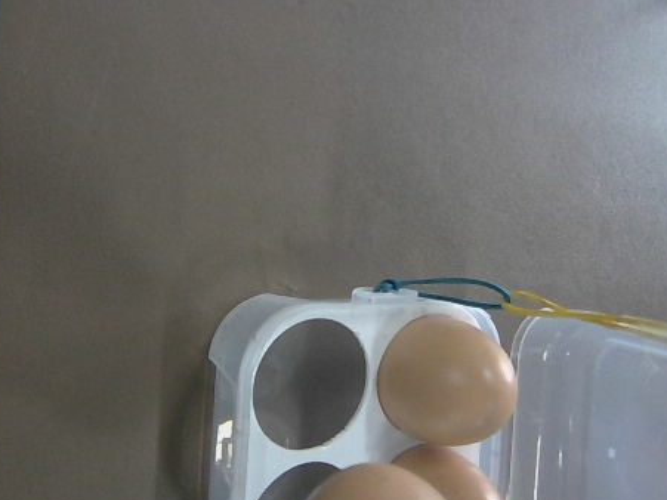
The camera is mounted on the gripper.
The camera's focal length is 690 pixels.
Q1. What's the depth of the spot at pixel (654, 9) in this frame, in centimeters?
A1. 34.3

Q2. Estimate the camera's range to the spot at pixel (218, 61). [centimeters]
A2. 22.8

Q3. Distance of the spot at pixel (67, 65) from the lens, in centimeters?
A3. 20.4

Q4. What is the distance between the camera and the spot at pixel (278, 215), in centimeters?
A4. 24.4

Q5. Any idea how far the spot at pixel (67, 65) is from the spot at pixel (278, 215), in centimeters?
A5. 8.4

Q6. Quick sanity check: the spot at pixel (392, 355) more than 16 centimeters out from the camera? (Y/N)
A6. Y

